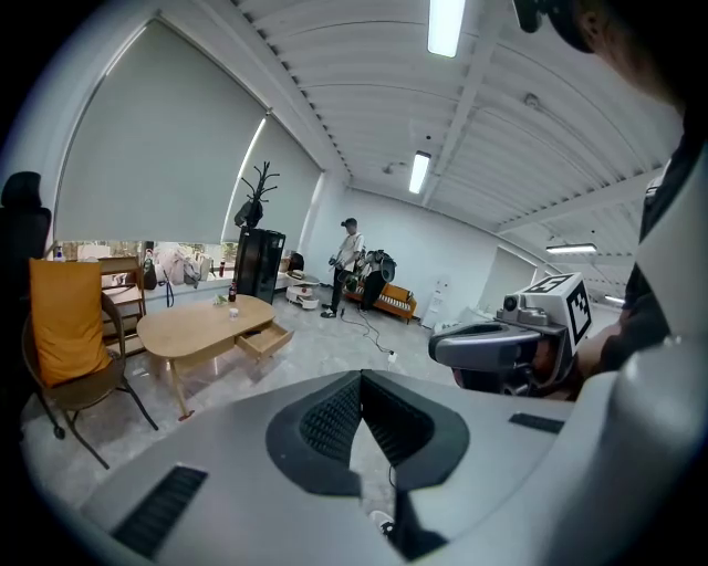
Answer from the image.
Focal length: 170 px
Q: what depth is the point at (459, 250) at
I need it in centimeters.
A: Maybe 355.5 centimeters.
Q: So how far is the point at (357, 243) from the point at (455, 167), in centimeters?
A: The distance is about 199.5 centimeters.
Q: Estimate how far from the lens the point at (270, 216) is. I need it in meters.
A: Close to 2.307 meters.
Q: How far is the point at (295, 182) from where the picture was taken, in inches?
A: The point at (295, 182) sits about 99.5 inches away.
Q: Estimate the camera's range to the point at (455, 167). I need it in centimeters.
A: I'd say 205.4 centimeters.
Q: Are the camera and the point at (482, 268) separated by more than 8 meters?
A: no
